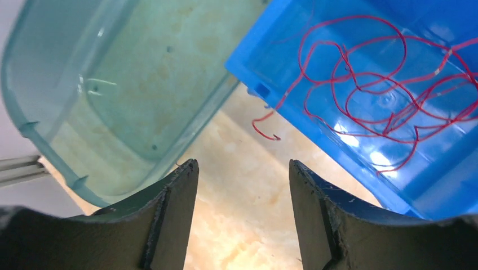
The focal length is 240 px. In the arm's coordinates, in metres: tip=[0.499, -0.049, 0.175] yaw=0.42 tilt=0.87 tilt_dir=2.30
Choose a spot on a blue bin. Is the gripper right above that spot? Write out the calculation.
Blue bin: pixel (427, 190)
Where the gripper would land: (286, 145)
Gap right in the image ~ 0.147 m
Gap up in the image ~ -0.044 m
Image right, in the arm's axes = (cos(yaw), sin(yaw)) = (cos(0.42), sin(0.42)) = (0.913, 0.408)
Image up, in the arm's axes = (-sin(yaw), cos(yaw)) = (-0.408, 0.913)
Move = gap right * image right + gap up * image up = 0.147 * (0.913, 0.408) + (-0.044) * (-0.408, 0.913) = (0.152, 0.020) m
New position = tip + move = (0.499, -0.049) + (0.152, 0.020) = (0.651, -0.029) m
Distance to move = sqrt(0.152**2 + 0.020**2) = 0.153 m
Lined up (within 0.02 m)? 0.153 >= 0.02, so no
